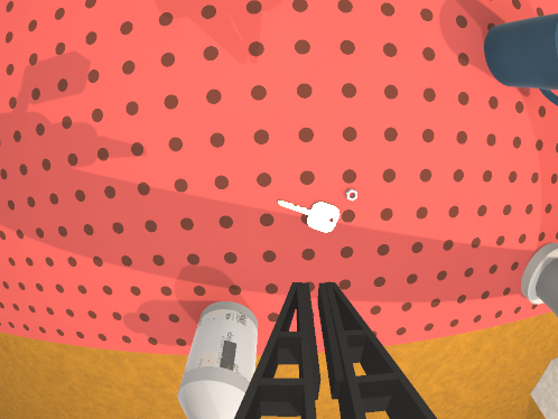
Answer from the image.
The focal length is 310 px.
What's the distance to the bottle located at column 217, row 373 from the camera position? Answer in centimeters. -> 23.3cm.
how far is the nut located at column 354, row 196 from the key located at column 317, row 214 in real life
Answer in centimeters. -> 3.9cm.
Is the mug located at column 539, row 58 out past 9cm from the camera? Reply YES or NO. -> YES.
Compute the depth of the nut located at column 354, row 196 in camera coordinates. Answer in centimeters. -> 28.8cm.
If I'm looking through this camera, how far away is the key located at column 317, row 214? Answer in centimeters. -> 29.4cm.
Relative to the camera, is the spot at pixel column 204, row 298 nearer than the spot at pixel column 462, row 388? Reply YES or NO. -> YES.
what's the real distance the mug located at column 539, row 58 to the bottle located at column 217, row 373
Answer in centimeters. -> 37.2cm.
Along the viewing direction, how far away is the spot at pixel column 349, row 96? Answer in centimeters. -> 26.1cm.
